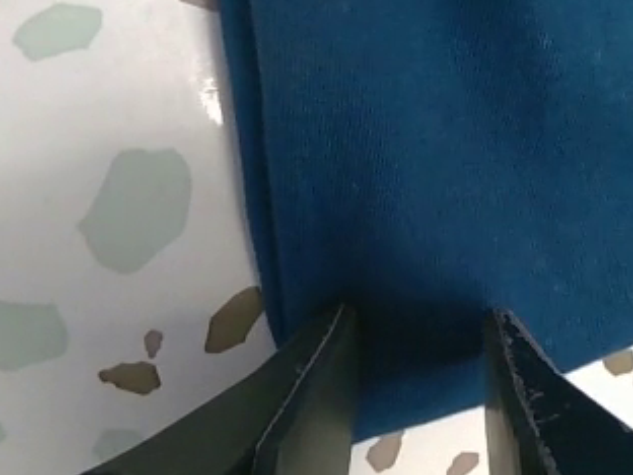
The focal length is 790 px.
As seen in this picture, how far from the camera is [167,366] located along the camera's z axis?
0.471 ft

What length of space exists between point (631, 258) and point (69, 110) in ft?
0.41

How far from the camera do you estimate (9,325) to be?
0.13 metres

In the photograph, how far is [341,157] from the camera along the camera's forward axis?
13.7 centimetres

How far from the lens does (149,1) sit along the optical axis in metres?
0.12

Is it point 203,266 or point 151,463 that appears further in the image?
point 203,266

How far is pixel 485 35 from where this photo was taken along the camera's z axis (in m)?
0.14

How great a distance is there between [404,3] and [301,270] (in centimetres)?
5.0

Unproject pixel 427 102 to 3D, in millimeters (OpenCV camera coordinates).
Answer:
(20, -24, 141)

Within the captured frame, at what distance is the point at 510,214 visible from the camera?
158mm

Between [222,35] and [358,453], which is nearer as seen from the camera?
[222,35]

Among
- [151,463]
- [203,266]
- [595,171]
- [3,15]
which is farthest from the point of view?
[595,171]

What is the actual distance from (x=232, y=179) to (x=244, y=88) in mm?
16

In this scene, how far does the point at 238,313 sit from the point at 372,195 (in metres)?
0.03

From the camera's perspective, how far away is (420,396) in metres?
0.17

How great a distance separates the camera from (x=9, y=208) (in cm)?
12.3

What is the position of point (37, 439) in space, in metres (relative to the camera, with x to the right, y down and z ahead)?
(-0.044, 0.032, 0.139)

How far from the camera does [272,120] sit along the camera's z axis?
0.13 m

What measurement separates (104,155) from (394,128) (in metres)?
0.05

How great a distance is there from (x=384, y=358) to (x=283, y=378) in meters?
0.05

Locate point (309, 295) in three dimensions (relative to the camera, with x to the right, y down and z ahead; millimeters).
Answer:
(-1, 10, 147)

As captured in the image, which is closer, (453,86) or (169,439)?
(169,439)

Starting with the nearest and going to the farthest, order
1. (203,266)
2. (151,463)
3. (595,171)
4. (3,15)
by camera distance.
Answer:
(151,463) → (3,15) → (203,266) → (595,171)
